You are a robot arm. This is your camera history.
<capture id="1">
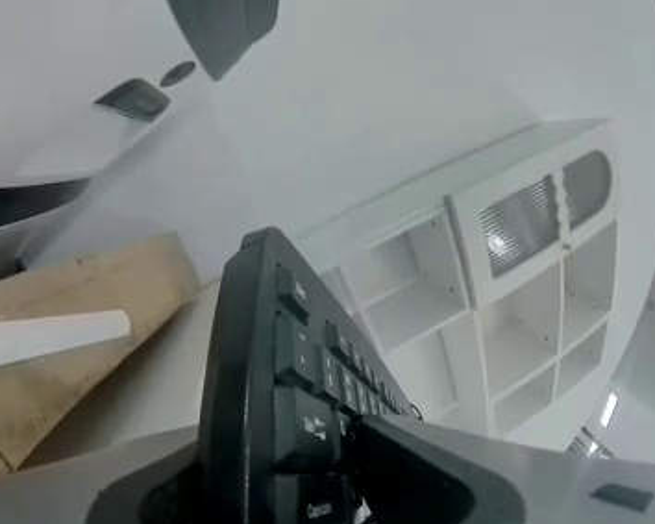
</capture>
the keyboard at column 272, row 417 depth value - 2.9 in
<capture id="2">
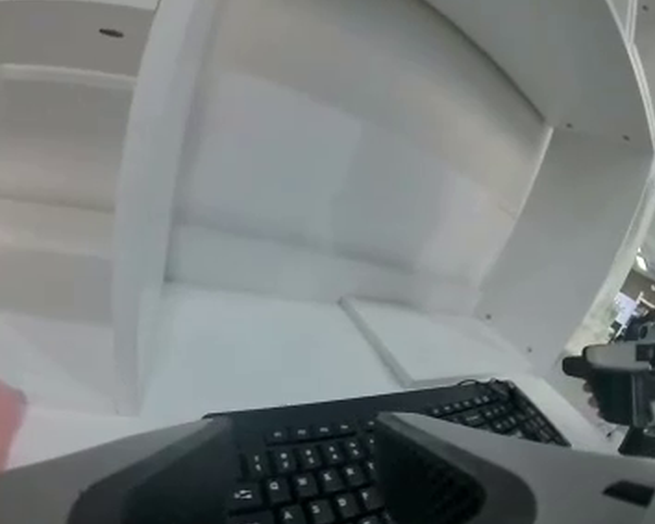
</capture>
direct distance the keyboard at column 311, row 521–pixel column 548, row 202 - 27.6 in
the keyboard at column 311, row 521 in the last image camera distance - 5.0 in
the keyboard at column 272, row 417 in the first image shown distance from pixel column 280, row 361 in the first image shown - 0.7 in
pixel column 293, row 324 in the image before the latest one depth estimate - 3.8 in
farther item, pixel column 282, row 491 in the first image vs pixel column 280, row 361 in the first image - Pixel column 280, row 361 in the first image
